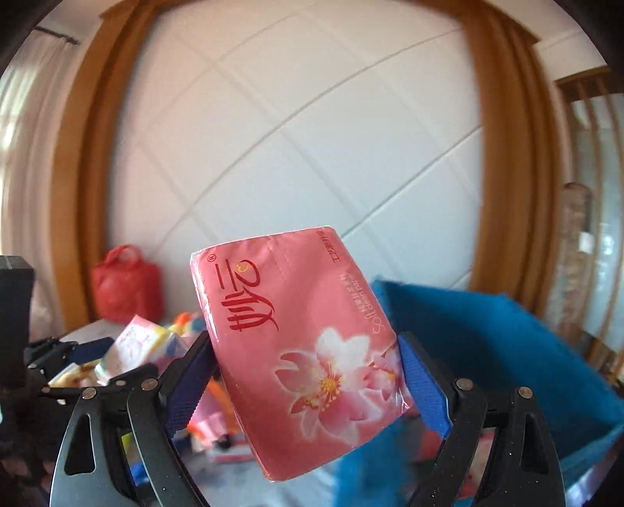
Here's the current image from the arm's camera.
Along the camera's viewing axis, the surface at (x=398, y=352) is 108 mm out.
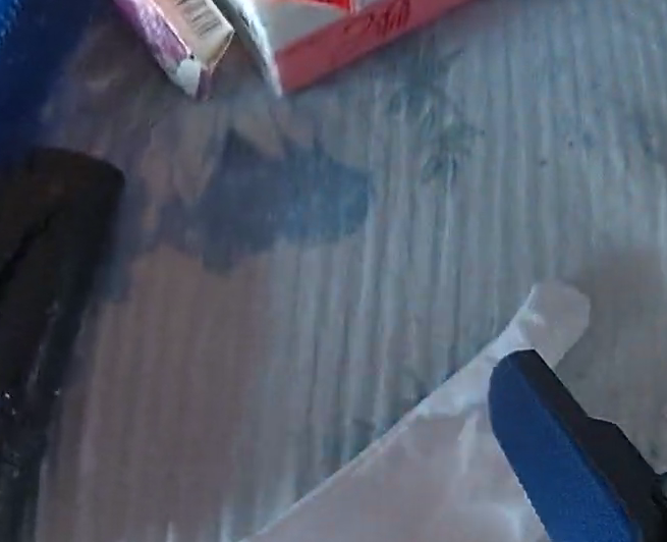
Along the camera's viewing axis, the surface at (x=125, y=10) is 209 mm out.
